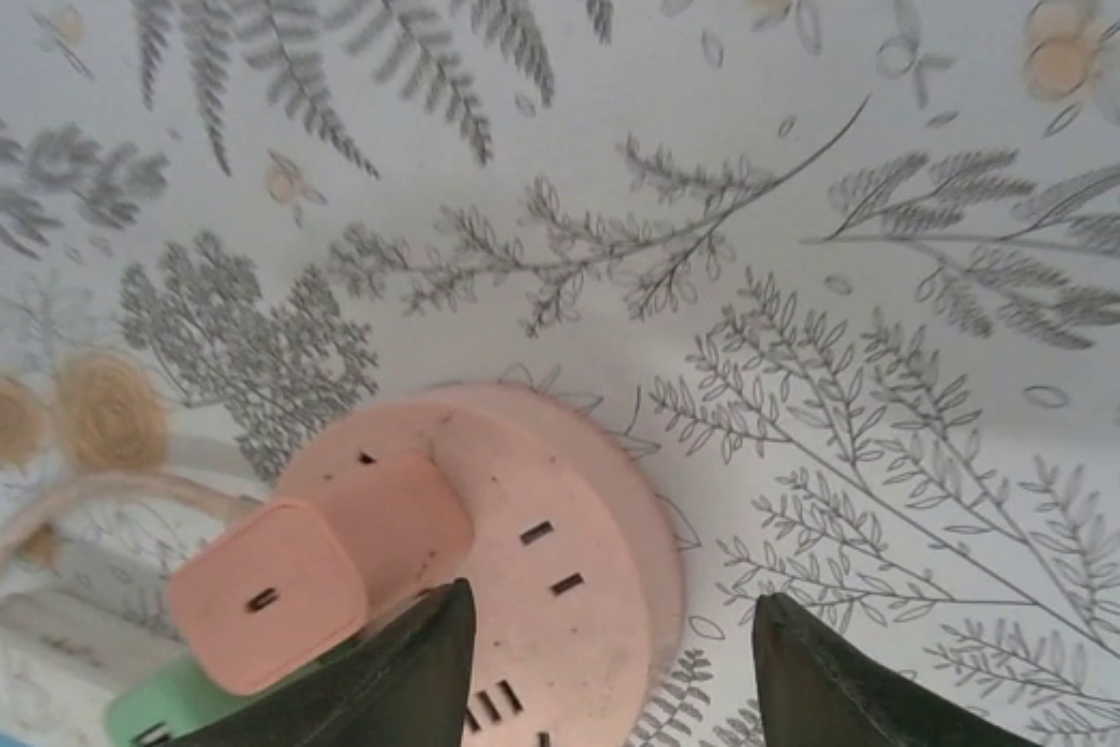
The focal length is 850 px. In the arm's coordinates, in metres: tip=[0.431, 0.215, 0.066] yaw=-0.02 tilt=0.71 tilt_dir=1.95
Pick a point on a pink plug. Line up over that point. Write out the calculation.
Pink plug: at (333, 554)
Spot straight below the gripper: (675, 545)
Offset right in the picture ≈ -0.044 m
Offset up in the picture ≈ 0.010 m
Picture right, in the arm's axes = (cos(yaw), sin(yaw)) = (cos(-0.02), sin(-0.02)) = (1.000, -0.020)
Picture up, in the arm's axes = (-sin(yaw), cos(yaw)) = (0.020, 1.000)
Move = offset right × picture right + offset up × picture up = -0.044 × (1.000, -0.020) + 0.010 × (0.020, 1.000) = (-0.044, 0.011) m
Goal = tip + move = (0.431, 0.215) + (-0.044, 0.011) = (0.387, 0.226) m
Distance to move = √((-0.044)² + 0.011²) = 0.045 m
Already lined up (within 0.02 m)? 0.045 ≥ 0.02, so no
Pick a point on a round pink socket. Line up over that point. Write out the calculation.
Round pink socket: at (571, 565)
Spot straight below the gripper: (675, 545)
Offset right in the picture ≈ -0.018 m
Offset up in the picture ≈ -0.001 m
Picture right, in the arm's axes = (cos(yaw), sin(yaw)) = (cos(-0.02), sin(-0.02)) = (1.000, -0.020)
Picture up, in the arm's axes = (-sin(yaw), cos(yaw)) = (0.020, 1.000)
Move = offset right × picture right + offset up × picture up = -0.018 × (1.000, -0.020) + (-0.001) × (0.020, 1.000) = (-0.018, -0.001) m
Goal = tip + move = (0.431, 0.215) + (-0.018, -0.001) = (0.413, 0.214) m
Distance to move = √((-0.018)² + (-0.001)²) = 0.018 m
Already lined up (within 0.02 m)? 0.018 < 0.02, so yes
